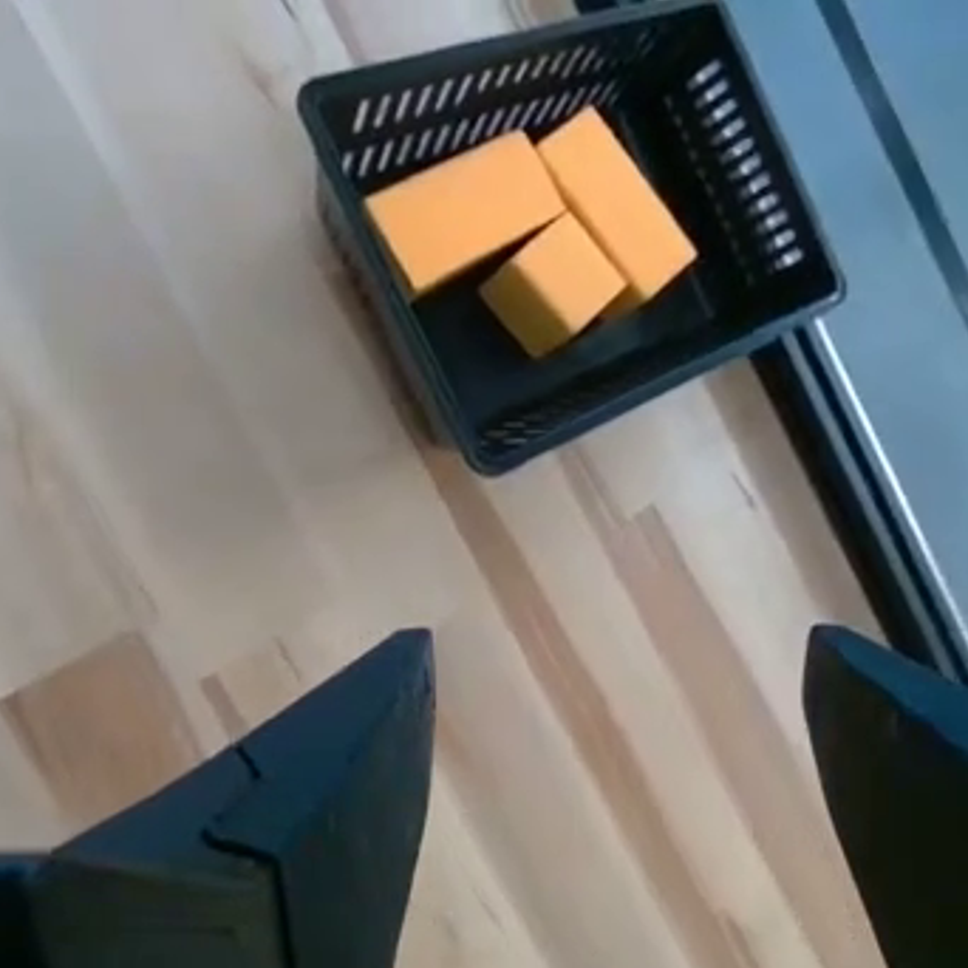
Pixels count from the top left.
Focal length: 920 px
<question>How far is the orange block at x=479, y=199 displaced sideways from the gripper fingers in m? Round it. Answer in a sentence.</question>
<answer>The off-center distance of the orange block at x=479, y=199 from the gripper centerline is 0.03 meters left.</answer>
<question>Advance the TCP 0.19 meters along its approach direction: would it remain short of the black bin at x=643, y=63? (yes/no)</question>
<answer>yes</answer>
<question>how much to nudge the hand left or right for the black bin
(in m) Round it. Answer in a sentence.</question>
<answer>Lining my fingers up with the black bin takes a sideways move of 0.02 meters right.</answer>
<question>Find the distance between the orange block at x=479, y=199 and the camera. (in m) Round it. Answer in a sentence.</question>
<answer>From the lens, the orange block at x=479, y=199 is about 0.28 meters away.</answer>
<question>Which direction, up or down in its own view, must the hand go to point right at the black bin? Answer in a sentence.</question>
<answer>In my own camera frame, to point at the black bin I have to go up.</answer>
